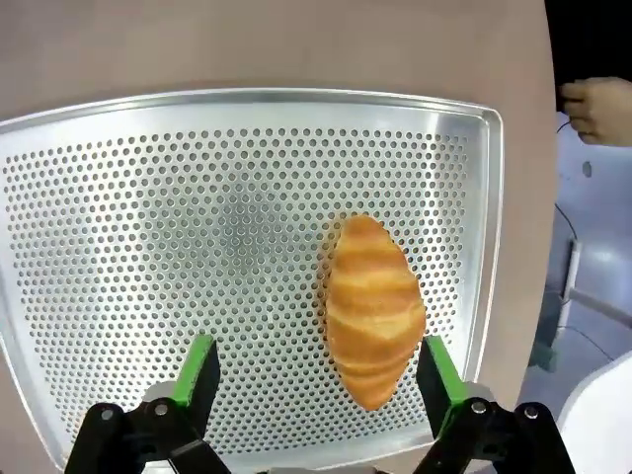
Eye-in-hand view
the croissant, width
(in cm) 6.6cm
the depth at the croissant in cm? 20.9cm
